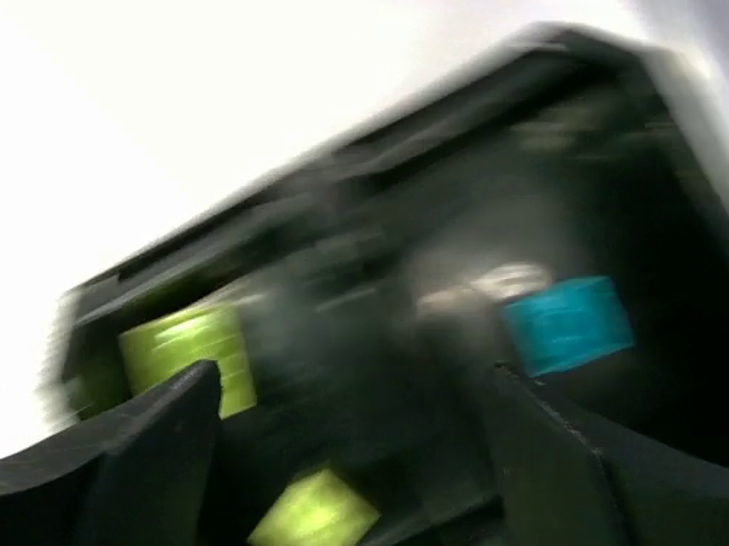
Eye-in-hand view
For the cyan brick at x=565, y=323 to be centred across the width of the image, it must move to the left.
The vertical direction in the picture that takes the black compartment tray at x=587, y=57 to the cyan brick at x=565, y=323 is down.
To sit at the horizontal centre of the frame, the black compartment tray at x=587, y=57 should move left.
